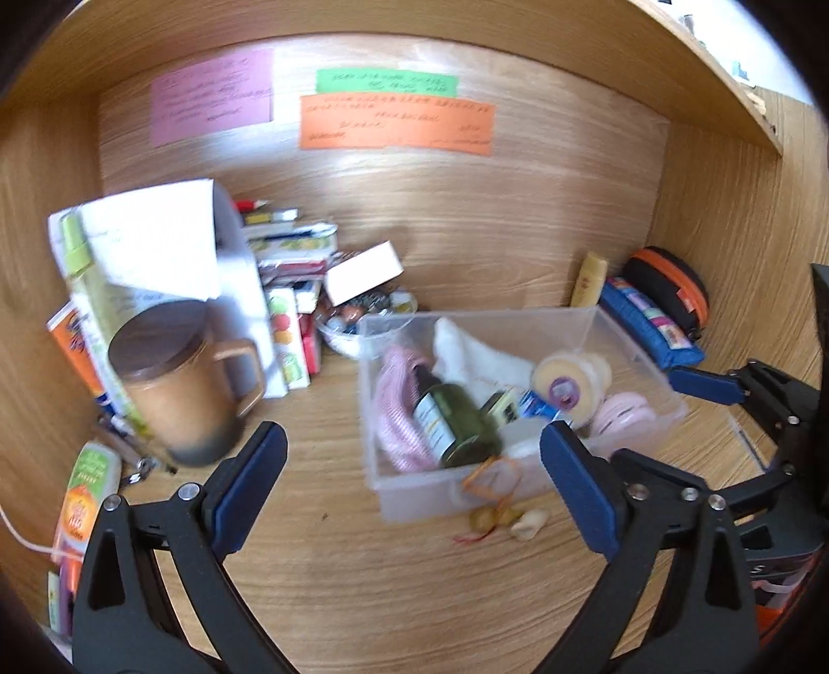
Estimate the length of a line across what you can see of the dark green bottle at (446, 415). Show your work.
Real size ~ 3.5 cm
Endpoints: (422, 429), (473, 402)
Size in pixels = sqrt((473 - 422)**2 + (429 - 402)**2) = 58 px
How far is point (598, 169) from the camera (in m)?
0.34
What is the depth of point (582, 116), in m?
0.29
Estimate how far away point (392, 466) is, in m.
0.20
